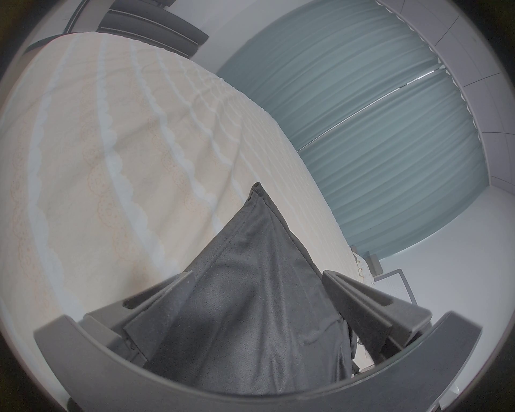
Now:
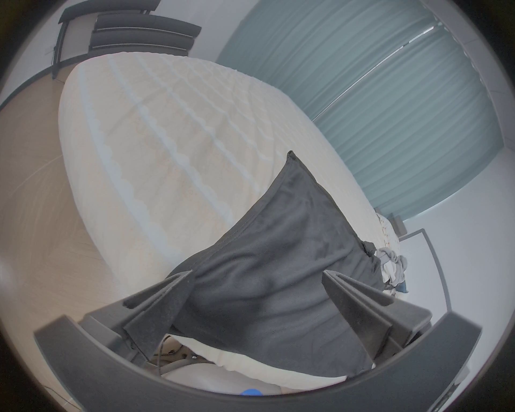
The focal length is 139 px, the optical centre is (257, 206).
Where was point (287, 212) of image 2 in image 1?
[214, 306]
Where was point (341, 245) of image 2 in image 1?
[311, 325]
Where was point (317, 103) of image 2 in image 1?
[305, 133]
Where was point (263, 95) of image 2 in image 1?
[244, 111]
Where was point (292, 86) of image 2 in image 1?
[283, 113]
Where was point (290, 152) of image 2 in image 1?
[257, 185]
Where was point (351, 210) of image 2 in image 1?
[329, 260]
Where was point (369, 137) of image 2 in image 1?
[353, 174]
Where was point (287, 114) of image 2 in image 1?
[268, 137]
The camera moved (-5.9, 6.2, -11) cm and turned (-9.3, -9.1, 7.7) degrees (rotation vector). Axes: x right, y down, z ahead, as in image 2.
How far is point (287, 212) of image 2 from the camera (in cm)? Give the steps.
Match in image 1: (214, 306)
Lens distortion: too large to triangulate
Depth ≈ 22.9 cm
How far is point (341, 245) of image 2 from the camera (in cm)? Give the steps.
Match in image 1: (311, 325)
Lens distortion: too large to triangulate
Depth ≈ 30.7 cm
